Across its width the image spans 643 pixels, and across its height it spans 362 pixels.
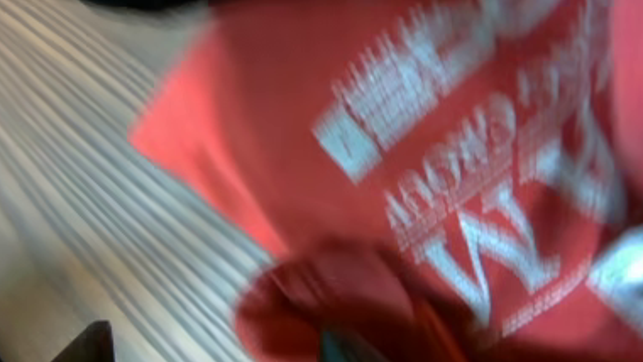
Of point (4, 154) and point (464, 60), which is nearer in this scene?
point (464, 60)

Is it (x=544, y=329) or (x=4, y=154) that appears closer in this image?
(x=544, y=329)

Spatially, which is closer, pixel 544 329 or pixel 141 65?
pixel 544 329

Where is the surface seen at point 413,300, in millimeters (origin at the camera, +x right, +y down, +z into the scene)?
(28, 38, 184)

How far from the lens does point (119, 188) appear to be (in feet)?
0.86

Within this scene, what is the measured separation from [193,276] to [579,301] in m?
0.15

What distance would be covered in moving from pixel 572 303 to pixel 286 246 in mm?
91

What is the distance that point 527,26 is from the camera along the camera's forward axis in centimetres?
16.1

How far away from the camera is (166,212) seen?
248 millimetres

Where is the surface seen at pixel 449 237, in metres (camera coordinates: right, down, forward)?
(0.038, 0.017, 0.177)

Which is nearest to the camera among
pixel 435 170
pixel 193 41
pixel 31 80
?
pixel 435 170

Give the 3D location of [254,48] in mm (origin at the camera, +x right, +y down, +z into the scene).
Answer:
(-24, -48, 196)

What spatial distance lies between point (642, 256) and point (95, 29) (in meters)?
0.24

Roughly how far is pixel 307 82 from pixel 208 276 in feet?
0.33

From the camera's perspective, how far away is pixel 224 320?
238mm

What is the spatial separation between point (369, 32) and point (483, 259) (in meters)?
0.08

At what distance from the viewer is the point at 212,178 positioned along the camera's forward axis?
216mm

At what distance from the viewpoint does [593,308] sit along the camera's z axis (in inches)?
6.32

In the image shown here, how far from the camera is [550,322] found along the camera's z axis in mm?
166

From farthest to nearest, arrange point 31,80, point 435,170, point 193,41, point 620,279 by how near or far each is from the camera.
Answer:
point 31,80, point 193,41, point 435,170, point 620,279

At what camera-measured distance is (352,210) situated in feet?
0.63

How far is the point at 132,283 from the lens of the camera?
0.867 ft

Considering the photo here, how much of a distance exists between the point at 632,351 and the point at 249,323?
11.6 cm
